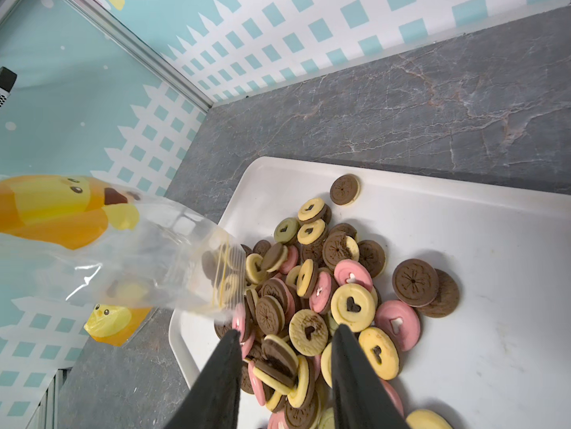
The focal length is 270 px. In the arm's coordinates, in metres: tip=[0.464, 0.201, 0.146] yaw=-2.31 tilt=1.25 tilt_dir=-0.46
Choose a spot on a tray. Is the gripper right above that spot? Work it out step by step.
Tray: at (533, 366)
Going straight down, the gripper lands at: (413, 388)
Error right in the picture ~ 0.065 m
Error up in the picture ~ 0.005 m
Picture right, in the arm's axes = (cos(yaw), sin(yaw)) = (cos(-2.31), sin(-2.31)) = (-0.674, -0.739)
Picture up, in the arm's axes = (-sin(yaw), cos(yaw)) = (0.739, -0.674)
Move = error right * picture right + error up * picture up = 0.065 * (-0.674, -0.739) + 0.005 * (0.739, -0.674) = (-0.040, -0.051) m
Target = tip + move = (0.464, 0.201) + (-0.040, -0.051) = (0.424, 0.150) m
Distance to move = sqrt((-0.040)**2 + (-0.051)**2) = 0.065 m
Lined up (within 0.02 m)? 0.065 >= 0.02, so no
